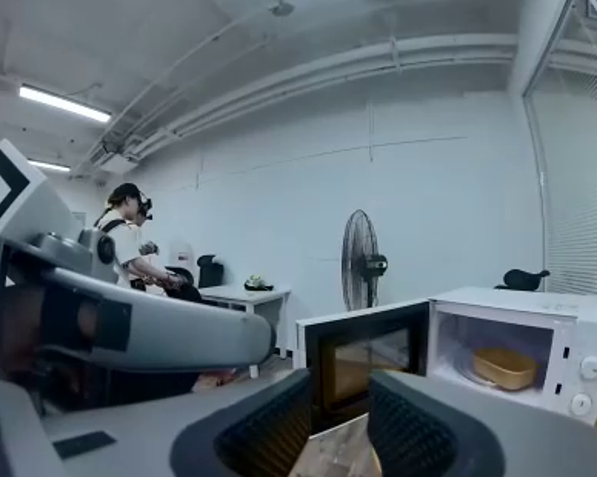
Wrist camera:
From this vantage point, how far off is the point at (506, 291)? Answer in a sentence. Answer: The photo places the point at (506, 291) at a depth of 0.49 metres.
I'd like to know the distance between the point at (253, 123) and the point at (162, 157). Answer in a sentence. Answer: The point at (253, 123) and the point at (162, 157) are 2.10 metres apart.
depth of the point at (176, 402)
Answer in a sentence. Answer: The point at (176, 402) is at a depth of 0.07 metres.
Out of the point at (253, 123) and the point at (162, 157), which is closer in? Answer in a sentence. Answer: In the comparison between the point at (253, 123) and the point at (162, 157), the closer to the camera is the point at (253, 123).
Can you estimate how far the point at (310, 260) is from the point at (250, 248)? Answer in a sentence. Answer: A string stretched from the point at (250, 248) to the point at (310, 260) would measure 0.78 metres.
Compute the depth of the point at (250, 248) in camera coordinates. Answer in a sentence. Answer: Looking through the camera, the point at (250, 248) is about 2.66 metres away.
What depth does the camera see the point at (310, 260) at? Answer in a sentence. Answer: Judging by eye, the point at (310, 260) is 2.26 metres from the camera.
